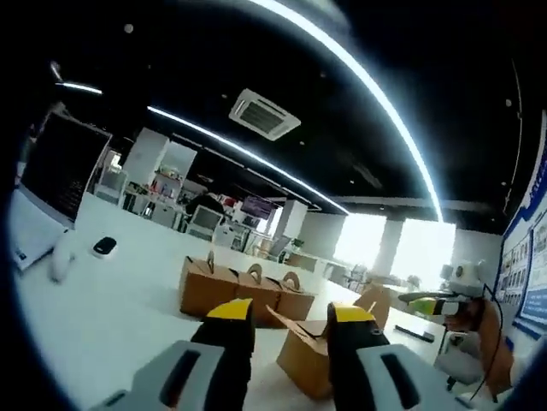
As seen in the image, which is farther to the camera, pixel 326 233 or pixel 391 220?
pixel 326 233

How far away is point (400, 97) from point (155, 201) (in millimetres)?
3702

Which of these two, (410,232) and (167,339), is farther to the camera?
(410,232)

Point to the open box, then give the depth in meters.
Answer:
(312, 355), 0.189 meters

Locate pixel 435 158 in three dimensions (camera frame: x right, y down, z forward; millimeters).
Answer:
(2274, -935, 1940)

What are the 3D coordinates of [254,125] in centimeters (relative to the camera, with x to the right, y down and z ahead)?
(-50.6, -146.9, 250.4)

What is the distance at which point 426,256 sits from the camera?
325.4 centimetres

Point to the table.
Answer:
[102,317]

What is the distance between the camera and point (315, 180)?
4.575m

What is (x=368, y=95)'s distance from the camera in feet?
5.175

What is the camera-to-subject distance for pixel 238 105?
6.824 feet

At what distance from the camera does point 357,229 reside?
4.987m

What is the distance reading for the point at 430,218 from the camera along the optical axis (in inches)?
135.79

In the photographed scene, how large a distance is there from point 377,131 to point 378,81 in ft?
3.460

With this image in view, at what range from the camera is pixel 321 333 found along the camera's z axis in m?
0.196

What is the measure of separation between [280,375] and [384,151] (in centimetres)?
310.4

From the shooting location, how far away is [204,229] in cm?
247.9

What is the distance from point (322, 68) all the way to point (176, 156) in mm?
3355

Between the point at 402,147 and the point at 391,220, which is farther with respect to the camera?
the point at 391,220
